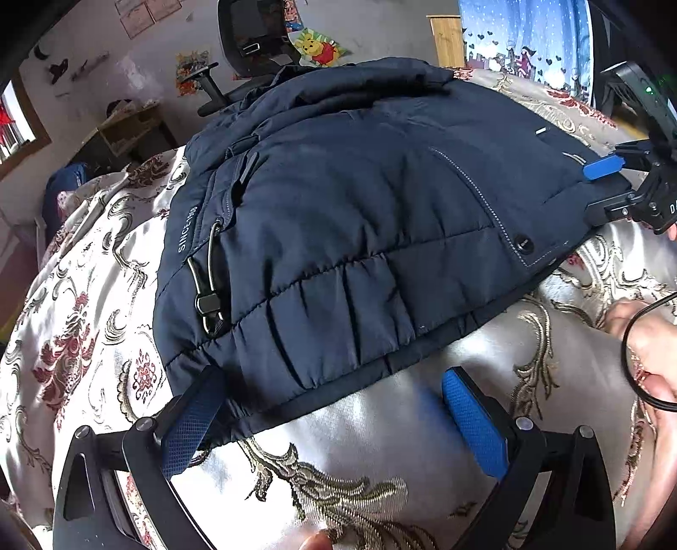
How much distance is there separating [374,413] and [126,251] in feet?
1.05

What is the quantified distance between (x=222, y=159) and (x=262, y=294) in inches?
10.78

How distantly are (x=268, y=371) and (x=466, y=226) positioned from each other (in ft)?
0.35

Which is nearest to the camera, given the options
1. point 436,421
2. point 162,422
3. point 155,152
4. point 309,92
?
point 162,422

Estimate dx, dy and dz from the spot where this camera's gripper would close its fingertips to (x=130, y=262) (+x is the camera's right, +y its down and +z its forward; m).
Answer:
(-0.234, -0.071, 0.099)

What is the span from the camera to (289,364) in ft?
0.30

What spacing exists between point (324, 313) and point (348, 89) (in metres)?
0.31

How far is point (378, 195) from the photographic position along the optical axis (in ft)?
0.35

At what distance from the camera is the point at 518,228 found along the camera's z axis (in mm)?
105

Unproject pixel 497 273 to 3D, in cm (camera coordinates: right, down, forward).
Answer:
(7.5, -1.0, 10.4)

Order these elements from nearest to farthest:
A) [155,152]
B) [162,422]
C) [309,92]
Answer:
[162,422] < [309,92] < [155,152]

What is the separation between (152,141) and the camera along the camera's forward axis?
4.187 ft

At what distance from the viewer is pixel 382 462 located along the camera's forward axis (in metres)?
0.08

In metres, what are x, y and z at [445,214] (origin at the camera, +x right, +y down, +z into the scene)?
(0.051, -0.037, 0.109)

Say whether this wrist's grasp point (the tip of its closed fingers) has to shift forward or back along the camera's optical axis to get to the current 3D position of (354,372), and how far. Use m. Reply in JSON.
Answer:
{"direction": "back", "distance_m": 0.035}

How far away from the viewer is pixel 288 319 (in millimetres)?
96

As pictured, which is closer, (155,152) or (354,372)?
(354,372)

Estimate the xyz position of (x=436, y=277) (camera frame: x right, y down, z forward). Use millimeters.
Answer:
(41, -7, 100)

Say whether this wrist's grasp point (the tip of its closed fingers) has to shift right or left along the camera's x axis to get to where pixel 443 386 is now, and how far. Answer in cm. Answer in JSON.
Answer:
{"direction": "right", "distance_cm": 4.7}

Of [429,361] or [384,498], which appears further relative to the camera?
[429,361]

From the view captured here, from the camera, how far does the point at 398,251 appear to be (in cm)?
10.2

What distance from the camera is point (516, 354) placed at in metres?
0.11

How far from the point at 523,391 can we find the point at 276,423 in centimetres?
11.6

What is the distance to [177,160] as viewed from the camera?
0.46m

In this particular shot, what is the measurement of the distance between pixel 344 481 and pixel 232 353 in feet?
0.23

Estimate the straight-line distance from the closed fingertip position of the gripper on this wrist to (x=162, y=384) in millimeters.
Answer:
121

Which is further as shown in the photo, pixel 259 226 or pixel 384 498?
pixel 259 226
